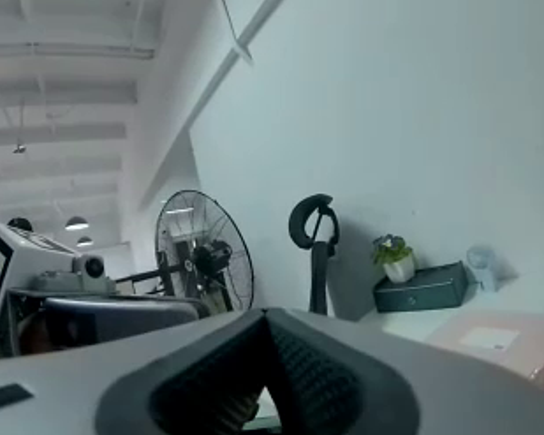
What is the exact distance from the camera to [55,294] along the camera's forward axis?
15.9 centimetres

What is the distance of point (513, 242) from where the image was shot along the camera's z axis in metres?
0.554

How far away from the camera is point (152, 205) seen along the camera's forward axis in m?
3.944

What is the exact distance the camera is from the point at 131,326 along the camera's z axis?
0.487 ft

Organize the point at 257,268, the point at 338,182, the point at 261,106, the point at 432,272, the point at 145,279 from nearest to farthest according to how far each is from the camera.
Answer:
the point at 432,272 < the point at 338,182 < the point at 261,106 < the point at 257,268 < the point at 145,279

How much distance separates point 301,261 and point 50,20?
116.70 inches

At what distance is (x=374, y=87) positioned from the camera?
0.768 meters

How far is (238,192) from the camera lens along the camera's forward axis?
1.587 meters

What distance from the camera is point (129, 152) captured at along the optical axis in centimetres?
415.7

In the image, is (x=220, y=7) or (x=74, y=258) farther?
(x=220, y=7)

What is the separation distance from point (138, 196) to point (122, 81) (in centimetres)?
177.3

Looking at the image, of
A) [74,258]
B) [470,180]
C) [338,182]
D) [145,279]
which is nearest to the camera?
[74,258]

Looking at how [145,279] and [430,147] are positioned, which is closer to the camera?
[430,147]

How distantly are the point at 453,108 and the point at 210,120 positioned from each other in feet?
4.973

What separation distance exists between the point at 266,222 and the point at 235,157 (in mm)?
454

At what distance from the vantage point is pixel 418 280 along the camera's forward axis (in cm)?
70.1

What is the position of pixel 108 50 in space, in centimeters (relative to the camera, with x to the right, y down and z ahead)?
(-168.1, -163.0, 208.3)

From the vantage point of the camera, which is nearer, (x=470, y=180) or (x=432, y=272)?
(x=470, y=180)

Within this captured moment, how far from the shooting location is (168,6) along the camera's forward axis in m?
1.945

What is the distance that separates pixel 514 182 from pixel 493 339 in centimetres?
38.9

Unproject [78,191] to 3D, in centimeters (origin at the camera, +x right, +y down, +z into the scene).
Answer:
(-398.0, -41.9, 474.1)

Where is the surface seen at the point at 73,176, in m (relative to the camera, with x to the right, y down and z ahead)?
(-3.850, -0.658, 4.388)

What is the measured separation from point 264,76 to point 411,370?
4.396 ft
